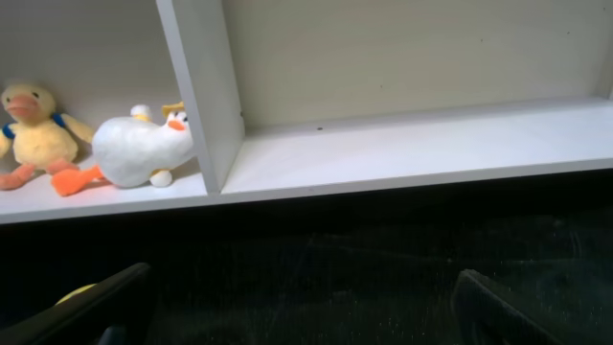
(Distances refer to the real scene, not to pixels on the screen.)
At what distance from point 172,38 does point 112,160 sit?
0.491 feet

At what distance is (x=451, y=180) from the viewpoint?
1.012 ft

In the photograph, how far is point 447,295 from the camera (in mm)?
283

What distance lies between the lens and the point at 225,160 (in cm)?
34.1

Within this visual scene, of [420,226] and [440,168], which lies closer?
[440,168]

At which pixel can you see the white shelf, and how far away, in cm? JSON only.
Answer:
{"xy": [402, 144], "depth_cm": 37.4}

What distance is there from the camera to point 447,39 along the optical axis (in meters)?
0.42

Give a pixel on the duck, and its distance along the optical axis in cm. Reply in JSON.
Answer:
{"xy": [37, 135], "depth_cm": 37.9}

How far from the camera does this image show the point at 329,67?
0.44m

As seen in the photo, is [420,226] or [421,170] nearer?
[421,170]

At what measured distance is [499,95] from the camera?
46.3cm

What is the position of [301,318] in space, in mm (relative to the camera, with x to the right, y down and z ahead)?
(-3, 128, 281)

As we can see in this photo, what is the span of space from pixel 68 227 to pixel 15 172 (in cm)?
11.7

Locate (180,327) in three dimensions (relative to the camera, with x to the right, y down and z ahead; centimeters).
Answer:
(-11.5, 14.0, 28.8)

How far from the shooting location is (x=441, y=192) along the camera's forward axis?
37.5 cm

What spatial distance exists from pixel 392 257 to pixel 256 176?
0.17m

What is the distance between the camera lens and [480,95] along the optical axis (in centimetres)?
46.2

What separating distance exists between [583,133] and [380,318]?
31.6 cm

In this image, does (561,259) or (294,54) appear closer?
(561,259)
